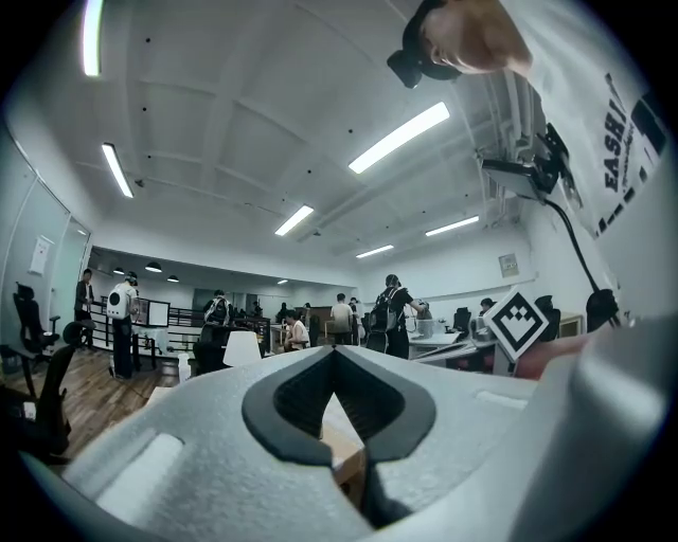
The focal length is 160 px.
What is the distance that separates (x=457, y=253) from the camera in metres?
3.916

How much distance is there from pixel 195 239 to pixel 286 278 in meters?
2.503

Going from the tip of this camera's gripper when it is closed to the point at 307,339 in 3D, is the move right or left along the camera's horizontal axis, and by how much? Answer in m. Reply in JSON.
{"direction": "left", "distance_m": 0.472}

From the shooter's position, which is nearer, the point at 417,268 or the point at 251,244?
the point at 251,244

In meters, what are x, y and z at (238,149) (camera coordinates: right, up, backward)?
(-1.608, 1.996, -2.064)

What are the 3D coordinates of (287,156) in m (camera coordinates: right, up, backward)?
(-0.804, 1.912, -2.320)

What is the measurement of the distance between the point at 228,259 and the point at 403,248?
501.5cm

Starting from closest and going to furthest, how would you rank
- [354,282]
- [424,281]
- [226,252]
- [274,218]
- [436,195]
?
[436,195] < [226,252] < [274,218] < [424,281] < [354,282]

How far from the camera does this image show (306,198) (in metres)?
3.314

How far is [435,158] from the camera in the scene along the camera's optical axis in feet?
6.809

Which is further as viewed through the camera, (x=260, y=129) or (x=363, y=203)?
(x=363, y=203)

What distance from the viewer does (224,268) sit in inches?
129.17

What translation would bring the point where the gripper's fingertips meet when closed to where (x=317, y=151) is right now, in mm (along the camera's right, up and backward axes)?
(-300, 1971, -2157)

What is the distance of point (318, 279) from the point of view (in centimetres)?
510.9

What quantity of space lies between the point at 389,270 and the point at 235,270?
4.692 m

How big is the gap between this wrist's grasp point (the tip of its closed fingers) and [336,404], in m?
0.851

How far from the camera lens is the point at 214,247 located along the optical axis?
3.199m

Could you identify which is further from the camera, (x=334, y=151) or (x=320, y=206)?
(x=320, y=206)

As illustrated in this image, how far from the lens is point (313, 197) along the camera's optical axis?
3274 mm

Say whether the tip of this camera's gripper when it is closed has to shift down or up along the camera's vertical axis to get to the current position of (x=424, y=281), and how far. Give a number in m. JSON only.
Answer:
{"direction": "down", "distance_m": 0.322}

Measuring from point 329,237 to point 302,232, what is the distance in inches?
35.68

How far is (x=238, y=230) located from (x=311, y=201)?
2.027 meters

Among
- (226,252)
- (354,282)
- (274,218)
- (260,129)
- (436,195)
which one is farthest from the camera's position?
(354,282)

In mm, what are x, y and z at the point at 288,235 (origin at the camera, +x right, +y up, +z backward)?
(-1392, 1000, -4629)

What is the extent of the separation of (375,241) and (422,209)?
1730 millimetres

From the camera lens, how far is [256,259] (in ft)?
12.756

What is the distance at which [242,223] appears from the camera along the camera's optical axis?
147.81 inches
